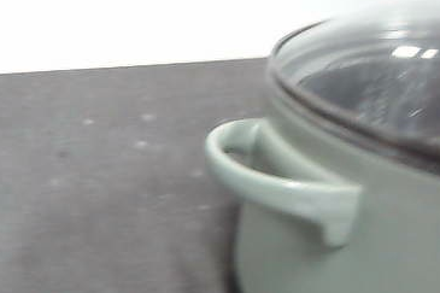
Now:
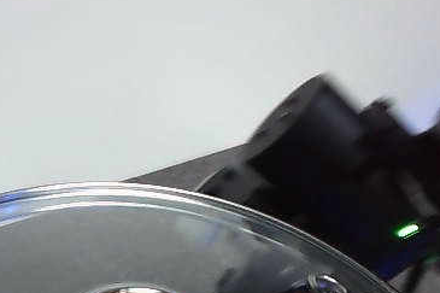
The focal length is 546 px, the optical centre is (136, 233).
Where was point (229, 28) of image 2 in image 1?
out of view
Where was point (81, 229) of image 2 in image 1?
out of view
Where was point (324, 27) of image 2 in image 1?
out of view
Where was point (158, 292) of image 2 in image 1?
moved
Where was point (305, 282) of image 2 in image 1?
out of view
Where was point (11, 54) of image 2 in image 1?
out of view
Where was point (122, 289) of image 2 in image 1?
moved
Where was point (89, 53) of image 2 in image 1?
out of view
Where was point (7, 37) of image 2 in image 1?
out of view
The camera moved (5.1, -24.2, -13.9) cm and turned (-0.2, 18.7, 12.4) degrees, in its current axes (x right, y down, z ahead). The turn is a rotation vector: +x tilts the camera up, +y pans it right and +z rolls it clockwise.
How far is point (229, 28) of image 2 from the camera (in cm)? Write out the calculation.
In image 1: out of view, so can't triangulate
Estimated depth ≈ 94.8 cm
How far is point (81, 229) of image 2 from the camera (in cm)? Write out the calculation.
In image 1: out of view, so can't triangulate
Estimated depth ≈ 20.1 cm
